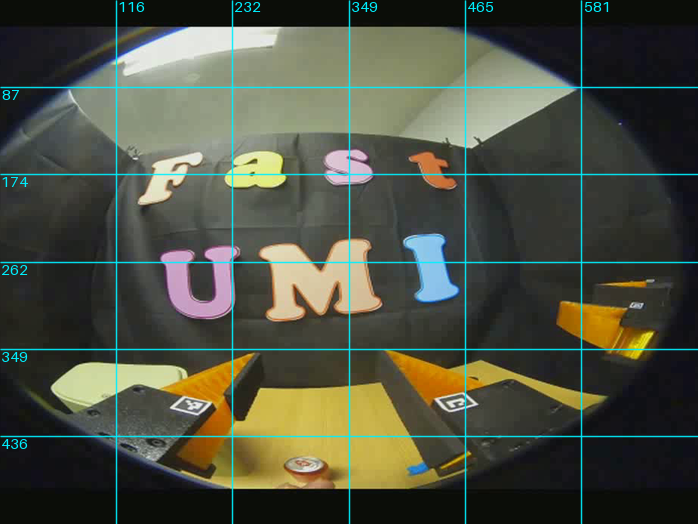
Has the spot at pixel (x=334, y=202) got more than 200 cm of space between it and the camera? no
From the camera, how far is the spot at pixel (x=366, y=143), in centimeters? 89.1 cm
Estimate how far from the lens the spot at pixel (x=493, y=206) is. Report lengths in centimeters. 83.0 cm
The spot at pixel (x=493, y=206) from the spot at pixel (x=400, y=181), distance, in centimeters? 42.1 cm
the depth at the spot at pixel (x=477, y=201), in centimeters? 82.7 cm
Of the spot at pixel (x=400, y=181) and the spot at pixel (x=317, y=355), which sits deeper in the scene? the spot at pixel (x=400, y=181)
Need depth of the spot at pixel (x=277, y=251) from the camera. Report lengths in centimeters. 70.7 cm
